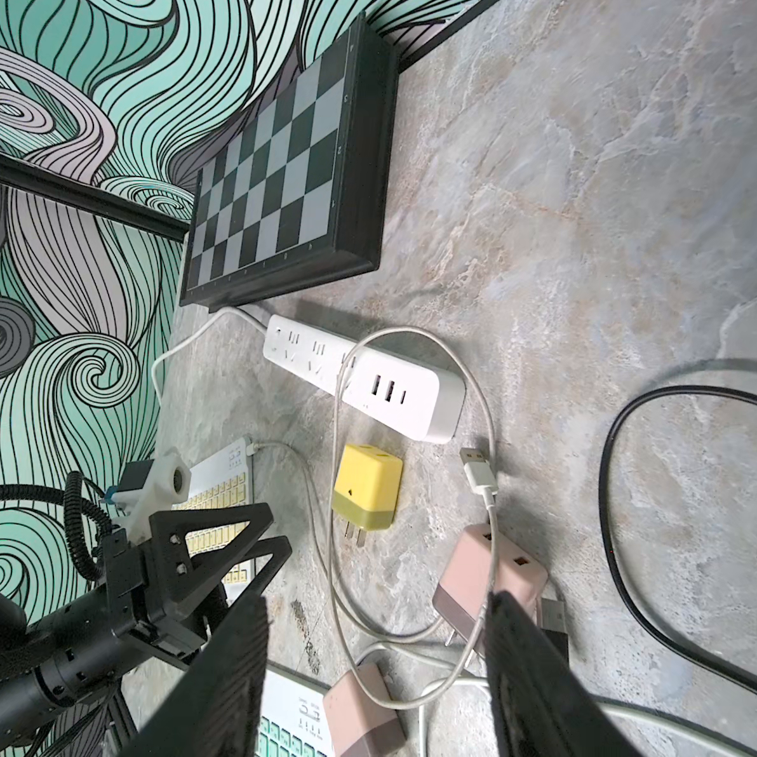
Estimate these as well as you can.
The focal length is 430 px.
Should a stitched panorama frame go on the left or right edge to reveal more space on the side of the gripper opposite the white connector at pixel (x=252, y=448)?
A: left
B: right
B: right
Putting the silver USB plug at pixel (x=478, y=467) into the spot the white connector at pixel (x=252, y=448) currently occupies means moving it which way in the image, left or right?
A: right
B: left
B: left
Would the white connector at pixel (x=252, y=448) need a longer hook than the silver USB plug at pixel (x=478, y=467) to pull it in to the camera?
A: yes
B: no
A: yes
Suppose a person claims the white connector at pixel (x=252, y=448) is farther from the lens than the silver USB plug at pixel (x=478, y=467). Is that person wrong or right?
A: right
B: wrong
A: right
